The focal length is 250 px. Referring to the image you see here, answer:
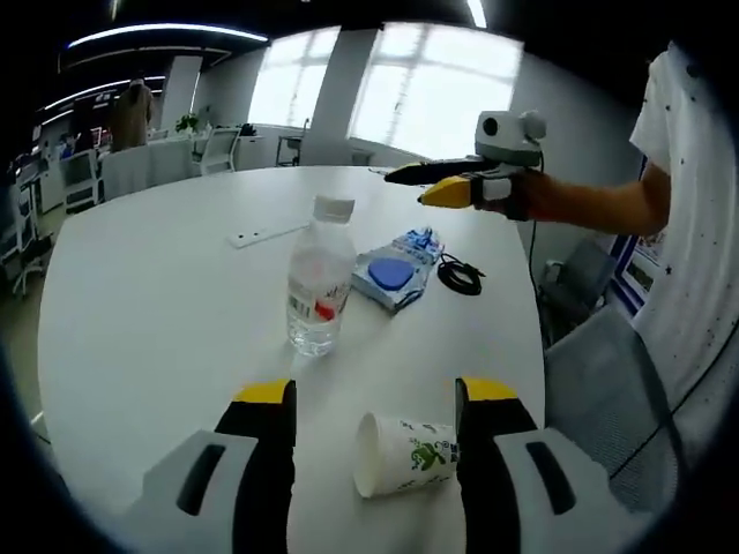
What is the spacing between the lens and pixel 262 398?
7.8 cm

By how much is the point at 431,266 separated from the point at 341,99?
3.06 metres

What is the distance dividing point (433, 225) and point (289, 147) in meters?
2.75

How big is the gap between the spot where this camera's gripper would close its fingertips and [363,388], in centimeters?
13.6

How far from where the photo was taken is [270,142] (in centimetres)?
316.0

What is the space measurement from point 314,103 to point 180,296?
3.58 m

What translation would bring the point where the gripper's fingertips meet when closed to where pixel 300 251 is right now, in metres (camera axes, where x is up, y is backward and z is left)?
(0.069, -0.070, 0.060)

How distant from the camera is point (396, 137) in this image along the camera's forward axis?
2.48m

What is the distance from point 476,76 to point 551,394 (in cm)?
282.0

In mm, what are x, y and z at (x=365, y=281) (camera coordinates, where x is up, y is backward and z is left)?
(-11, -364, 17)

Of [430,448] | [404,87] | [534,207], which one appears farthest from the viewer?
[404,87]

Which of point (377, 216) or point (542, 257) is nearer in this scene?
point (377, 216)

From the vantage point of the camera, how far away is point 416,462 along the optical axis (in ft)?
0.43

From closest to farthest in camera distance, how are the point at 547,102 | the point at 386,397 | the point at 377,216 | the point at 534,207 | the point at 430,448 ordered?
the point at 430,448
the point at 386,397
the point at 534,207
the point at 377,216
the point at 547,102

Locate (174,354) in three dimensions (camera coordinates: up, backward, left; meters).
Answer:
(-0.090, -0.188, 0.223)

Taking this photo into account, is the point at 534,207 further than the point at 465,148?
No

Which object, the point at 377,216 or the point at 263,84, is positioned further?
the point at 263,84

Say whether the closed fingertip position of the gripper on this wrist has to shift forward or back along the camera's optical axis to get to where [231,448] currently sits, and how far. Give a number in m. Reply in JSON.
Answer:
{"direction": "back", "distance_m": 0.079}

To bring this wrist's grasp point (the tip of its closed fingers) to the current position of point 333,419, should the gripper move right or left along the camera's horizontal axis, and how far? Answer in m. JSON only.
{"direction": "left", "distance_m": 0.039}

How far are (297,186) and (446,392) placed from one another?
820 mm

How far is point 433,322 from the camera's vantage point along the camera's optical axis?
367mm

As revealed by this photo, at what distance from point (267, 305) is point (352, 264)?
0.16m

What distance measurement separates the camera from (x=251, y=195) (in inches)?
25.21

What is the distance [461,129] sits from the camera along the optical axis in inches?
83.26

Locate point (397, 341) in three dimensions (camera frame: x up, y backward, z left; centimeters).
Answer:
(-8.9, -31.5, -2.8)

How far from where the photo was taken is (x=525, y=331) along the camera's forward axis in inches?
16.01

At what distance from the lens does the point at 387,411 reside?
8.69 inches
